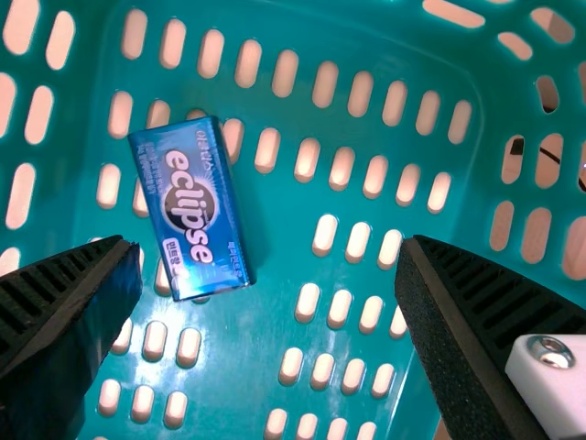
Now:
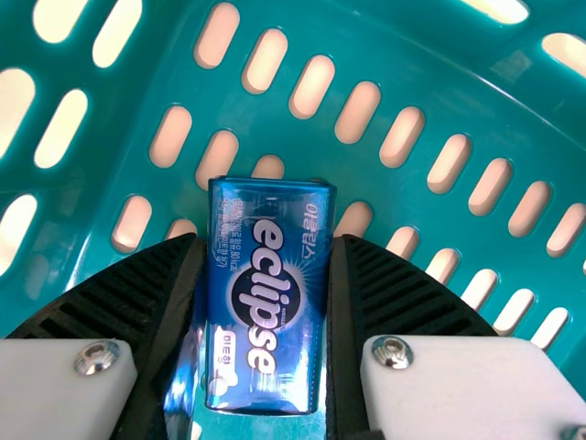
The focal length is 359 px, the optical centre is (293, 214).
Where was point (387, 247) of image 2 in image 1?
[300, 158]
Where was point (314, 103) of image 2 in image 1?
[215, 64]
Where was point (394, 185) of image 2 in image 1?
[289, 109]
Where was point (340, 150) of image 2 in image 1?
[243, 93]
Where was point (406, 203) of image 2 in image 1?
[303, 121]
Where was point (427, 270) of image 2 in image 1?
[335, 169]
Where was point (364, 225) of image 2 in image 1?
[277, 144]
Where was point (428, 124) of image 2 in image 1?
[301, 59]
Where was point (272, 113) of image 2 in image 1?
[187, 79]
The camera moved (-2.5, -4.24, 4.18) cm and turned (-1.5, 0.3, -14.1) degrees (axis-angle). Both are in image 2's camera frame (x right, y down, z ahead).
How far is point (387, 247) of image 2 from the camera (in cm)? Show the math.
In image 1: (300, 158)
Lens distortion: small
Without the rotation = (300, 158) rotated by (1.5, -0.3, 14.1) degrees = (313, 152)
Parallax in y = 152 - 247 = -95 px
Pixels from centre = 152 - 214 = -62 px
Depth = (focal length * move down - pixels from centre * move ahead) / parallax = (359 * (-4.24) - (-62) * 4.18) / (-95) = (-1522.16 - (-259.16)) / (-95) = -1263 / (-95) = 13.3 cm
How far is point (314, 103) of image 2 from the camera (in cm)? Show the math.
In image 1: (215, 64)
Lens distortion: small
Without the rotation = (215, 64) rotated by (1.5, -0.3, 14.1) degrees = (253, 38)
Parallax in y = 38 - 103 = -65 px
Pixels from centre = 38 - 214 = -176 px
Depth = (focal length * move down - pixels from centre * move ahead) / parallax = (359 * (-4.24) - (-176) * 4.18) / (-65) = (-1522.16 - (-735.68)) / (-65) = -786.48 / (-65) = 12.1 cm
